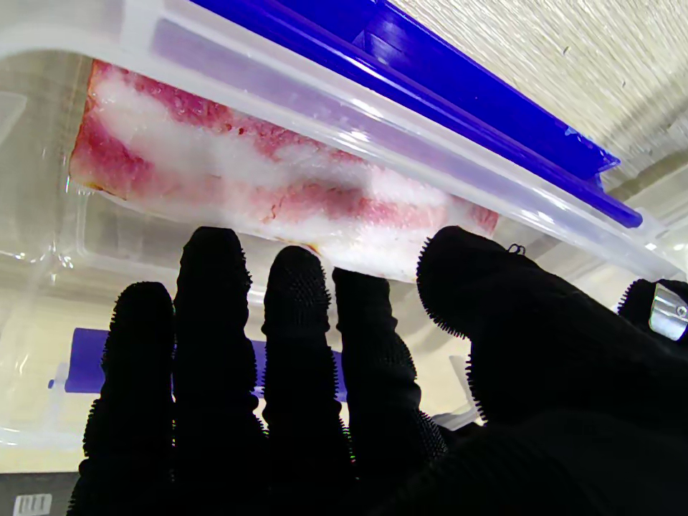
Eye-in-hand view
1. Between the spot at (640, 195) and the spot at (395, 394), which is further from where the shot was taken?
I think the spot at (640, 195).
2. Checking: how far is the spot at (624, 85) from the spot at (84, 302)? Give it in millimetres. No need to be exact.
approx 238 mm
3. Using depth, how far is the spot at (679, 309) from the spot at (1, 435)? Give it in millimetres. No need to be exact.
Around 200 mm.
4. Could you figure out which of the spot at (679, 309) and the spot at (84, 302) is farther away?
That's the spot at (84, 302).
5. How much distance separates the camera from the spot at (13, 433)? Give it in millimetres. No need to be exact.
108 mm.
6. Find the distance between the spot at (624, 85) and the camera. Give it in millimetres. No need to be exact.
Roughly 150 mm from the viewpoint.
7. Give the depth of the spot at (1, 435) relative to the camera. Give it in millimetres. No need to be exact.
Close to 106 mm.
